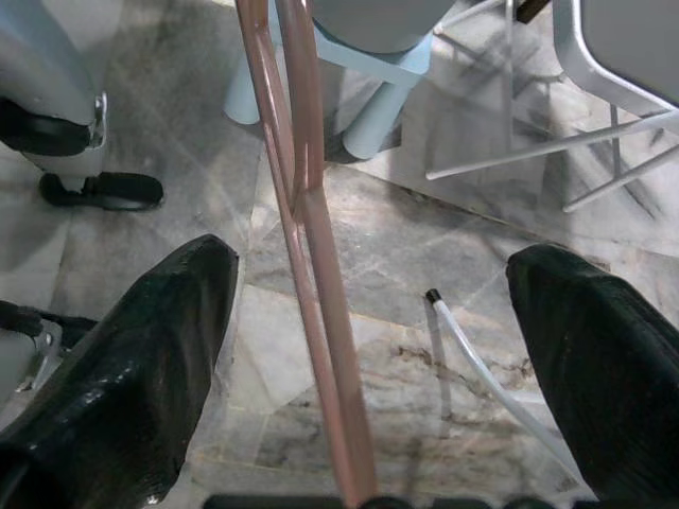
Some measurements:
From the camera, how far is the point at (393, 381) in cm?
roughly 91.6 centimeters
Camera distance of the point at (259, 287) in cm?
roughly 86.7 centimeters
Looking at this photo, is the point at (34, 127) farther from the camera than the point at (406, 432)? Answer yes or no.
no
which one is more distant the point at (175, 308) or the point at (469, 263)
the point at (469, 263)
